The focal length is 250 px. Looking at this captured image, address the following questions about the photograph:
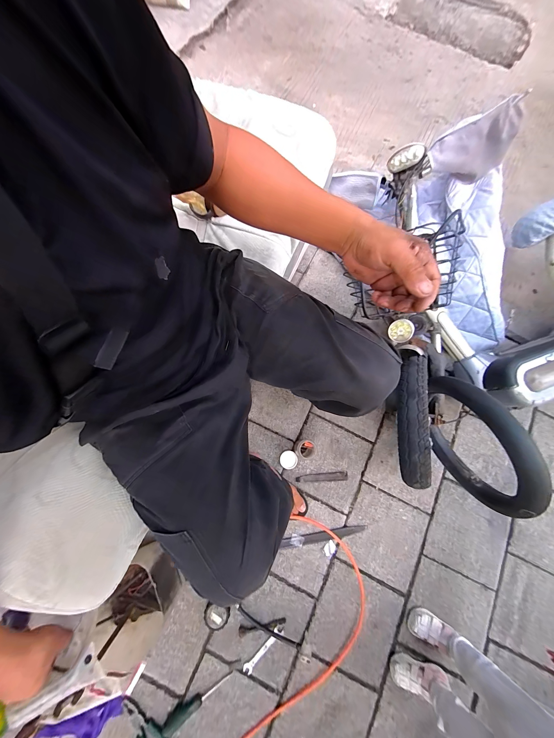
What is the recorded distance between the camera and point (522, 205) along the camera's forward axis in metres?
1.122

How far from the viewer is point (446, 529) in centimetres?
79.6

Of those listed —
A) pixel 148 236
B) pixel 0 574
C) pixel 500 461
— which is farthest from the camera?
pixel 500 461

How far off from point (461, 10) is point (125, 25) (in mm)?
2286

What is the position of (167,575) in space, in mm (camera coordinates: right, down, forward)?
(-303, 573, 695)

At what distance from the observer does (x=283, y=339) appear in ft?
1.307

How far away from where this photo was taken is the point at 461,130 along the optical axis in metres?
0.706

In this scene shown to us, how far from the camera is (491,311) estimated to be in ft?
2.864

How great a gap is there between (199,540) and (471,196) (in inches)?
47.41

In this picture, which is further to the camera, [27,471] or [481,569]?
[481,569]

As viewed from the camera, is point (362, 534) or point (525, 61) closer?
point (362, 534)

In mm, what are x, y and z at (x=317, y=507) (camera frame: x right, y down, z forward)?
(133, 452, 818)

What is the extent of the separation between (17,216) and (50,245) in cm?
1.8

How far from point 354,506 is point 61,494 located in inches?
30.32

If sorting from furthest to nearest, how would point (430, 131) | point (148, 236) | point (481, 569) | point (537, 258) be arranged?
point (430, 131) > point (537, 258) > point (481, 569) > point (148, 236)

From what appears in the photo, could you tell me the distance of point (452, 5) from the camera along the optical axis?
1336 millimetres

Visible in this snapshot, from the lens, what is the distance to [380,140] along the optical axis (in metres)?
1.134

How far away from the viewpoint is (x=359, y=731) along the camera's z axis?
671mm

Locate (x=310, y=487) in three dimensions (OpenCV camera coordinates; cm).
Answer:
(11.1, 39.5, 83.2)

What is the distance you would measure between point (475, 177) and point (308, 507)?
119.9cm

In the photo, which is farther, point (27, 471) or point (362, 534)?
point (362, 534)

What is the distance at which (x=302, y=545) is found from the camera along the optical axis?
0.780 metres

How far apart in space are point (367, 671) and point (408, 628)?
0.162 meters
